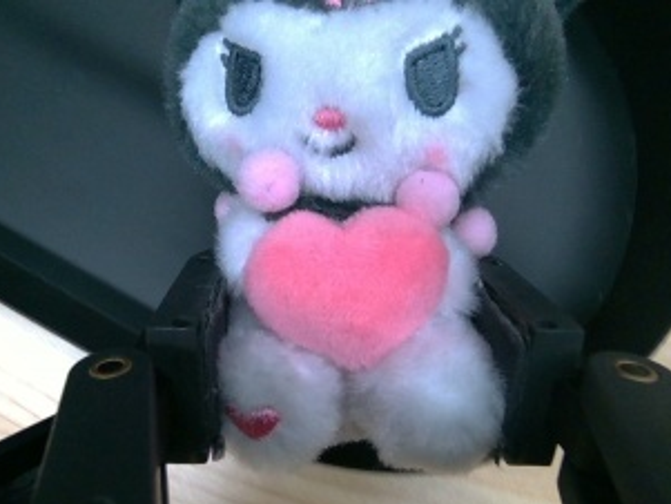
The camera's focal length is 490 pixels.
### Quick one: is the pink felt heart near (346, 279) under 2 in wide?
Yes.

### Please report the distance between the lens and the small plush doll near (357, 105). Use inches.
2.7 in.

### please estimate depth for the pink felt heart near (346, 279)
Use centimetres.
6.3 cm.

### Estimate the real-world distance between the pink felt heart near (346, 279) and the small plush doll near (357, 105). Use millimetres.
25 mm.

